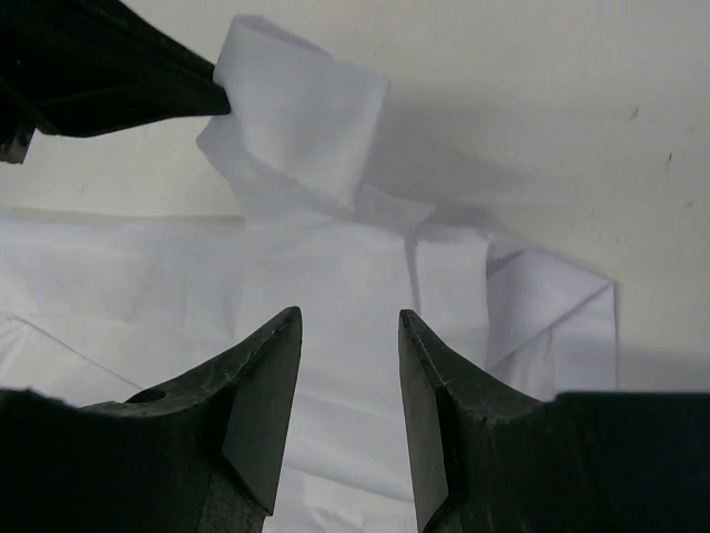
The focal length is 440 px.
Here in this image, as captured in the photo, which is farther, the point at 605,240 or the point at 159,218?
the point at 159,218

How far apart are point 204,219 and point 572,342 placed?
32.2 centimetres

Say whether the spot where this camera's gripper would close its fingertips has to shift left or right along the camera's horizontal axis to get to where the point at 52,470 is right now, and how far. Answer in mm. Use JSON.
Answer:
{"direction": "left", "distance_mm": 22}

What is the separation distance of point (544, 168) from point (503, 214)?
0.132ft

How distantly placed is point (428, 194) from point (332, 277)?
97 mm

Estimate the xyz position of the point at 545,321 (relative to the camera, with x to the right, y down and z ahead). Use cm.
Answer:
(11.5, 3.7, 27.7)

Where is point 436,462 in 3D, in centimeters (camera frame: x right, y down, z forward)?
(1.2, 3.3, 7.2)

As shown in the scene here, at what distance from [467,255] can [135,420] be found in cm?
22.0

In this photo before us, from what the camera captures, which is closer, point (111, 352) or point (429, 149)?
point (429, 149)

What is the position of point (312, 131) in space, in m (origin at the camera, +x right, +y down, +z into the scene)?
(-0.024, -0.060, 0.199)

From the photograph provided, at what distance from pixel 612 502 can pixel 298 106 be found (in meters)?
0.20

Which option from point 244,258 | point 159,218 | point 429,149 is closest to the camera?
point 429,149

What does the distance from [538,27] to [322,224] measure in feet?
0.68

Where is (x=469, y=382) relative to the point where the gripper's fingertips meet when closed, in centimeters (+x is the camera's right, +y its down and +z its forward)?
(2.6, 0.4, -6.4)

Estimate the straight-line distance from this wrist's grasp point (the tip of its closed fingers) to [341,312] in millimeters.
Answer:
188

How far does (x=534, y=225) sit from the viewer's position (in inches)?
11.38

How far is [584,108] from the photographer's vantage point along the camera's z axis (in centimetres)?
28.2

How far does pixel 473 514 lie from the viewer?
0.198 ft

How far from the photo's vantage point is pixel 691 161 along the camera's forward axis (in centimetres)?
25.6

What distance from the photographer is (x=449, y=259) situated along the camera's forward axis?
25.8cm

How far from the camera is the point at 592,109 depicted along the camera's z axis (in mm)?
280

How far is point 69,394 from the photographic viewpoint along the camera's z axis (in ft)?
1.52

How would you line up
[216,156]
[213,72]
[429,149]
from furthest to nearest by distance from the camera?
[429,149], [216,156], [213,72]

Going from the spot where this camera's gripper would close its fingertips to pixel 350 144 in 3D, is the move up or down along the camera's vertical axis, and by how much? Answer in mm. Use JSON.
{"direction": "up", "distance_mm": 71}

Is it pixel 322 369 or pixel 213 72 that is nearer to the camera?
pixel 213 72

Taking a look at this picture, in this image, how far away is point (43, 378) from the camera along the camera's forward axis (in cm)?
48.4

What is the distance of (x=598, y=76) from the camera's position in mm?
280
